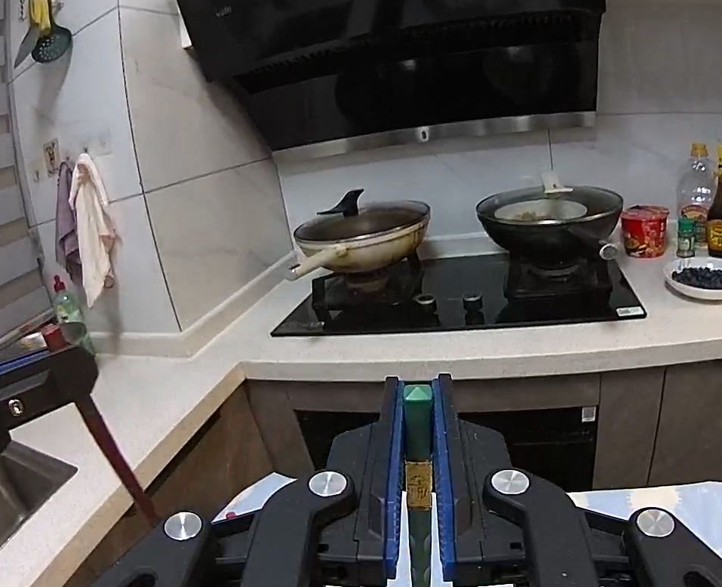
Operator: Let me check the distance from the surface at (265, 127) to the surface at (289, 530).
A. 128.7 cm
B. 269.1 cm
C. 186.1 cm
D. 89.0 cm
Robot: A
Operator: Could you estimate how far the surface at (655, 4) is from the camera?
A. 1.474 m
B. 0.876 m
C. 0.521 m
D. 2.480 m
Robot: B
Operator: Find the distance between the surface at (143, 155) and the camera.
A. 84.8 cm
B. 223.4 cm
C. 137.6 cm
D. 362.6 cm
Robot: A
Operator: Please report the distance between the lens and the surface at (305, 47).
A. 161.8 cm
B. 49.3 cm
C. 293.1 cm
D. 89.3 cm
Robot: D
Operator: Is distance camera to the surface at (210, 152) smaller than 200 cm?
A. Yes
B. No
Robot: A
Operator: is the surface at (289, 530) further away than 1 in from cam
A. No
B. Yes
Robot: B
